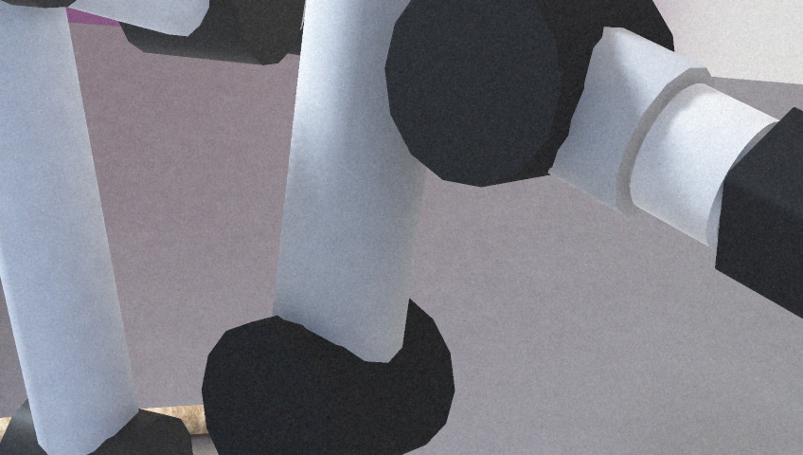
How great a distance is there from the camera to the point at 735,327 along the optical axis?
1553 millimetres

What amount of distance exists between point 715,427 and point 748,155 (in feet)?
2.556

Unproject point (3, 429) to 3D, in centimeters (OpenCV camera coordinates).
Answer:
(-32.2, 16.3, 105.1)

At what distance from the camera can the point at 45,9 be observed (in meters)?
0.604

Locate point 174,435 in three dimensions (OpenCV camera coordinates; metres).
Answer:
(-0.128, 0.117, 0.736)

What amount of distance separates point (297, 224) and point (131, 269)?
106.6 cm

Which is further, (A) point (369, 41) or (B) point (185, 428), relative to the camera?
(B) point (185, 428)

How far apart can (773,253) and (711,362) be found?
0.955 meters

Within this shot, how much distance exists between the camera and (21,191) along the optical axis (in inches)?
24.85

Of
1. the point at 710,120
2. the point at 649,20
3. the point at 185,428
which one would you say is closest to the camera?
the point at 710,120

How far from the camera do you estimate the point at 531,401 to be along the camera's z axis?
125.4 centimetres

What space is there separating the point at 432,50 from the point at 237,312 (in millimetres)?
985

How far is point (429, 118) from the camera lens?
1.791 ft

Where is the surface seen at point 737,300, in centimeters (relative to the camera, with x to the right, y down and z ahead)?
(43.3, 9.4, 168.1)

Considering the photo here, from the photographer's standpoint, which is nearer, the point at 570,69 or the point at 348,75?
the point at 570,69

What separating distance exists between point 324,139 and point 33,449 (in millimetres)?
256

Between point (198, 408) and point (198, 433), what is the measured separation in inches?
0.86

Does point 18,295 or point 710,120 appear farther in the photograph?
point 18,295

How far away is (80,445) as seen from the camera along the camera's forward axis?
700mm

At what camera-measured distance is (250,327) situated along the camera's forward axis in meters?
0.632

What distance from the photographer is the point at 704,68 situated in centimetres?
52.4

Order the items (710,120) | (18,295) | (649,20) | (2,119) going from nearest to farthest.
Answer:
(710,120), (649,20), (2,119), (18,295)

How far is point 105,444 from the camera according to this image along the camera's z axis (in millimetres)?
702
